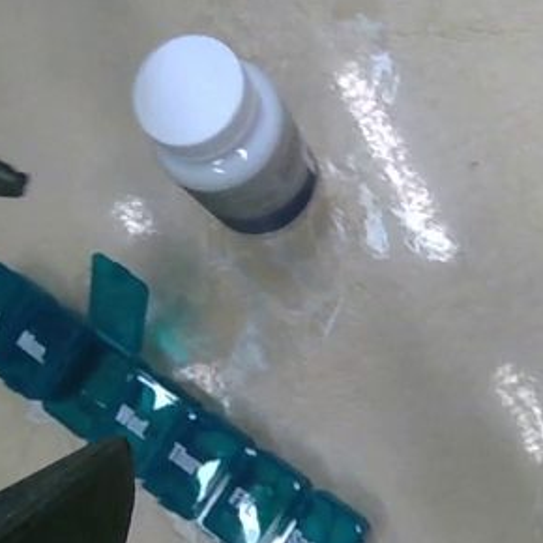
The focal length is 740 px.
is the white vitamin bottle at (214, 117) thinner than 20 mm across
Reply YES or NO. NO
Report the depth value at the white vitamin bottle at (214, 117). 23.6 cm
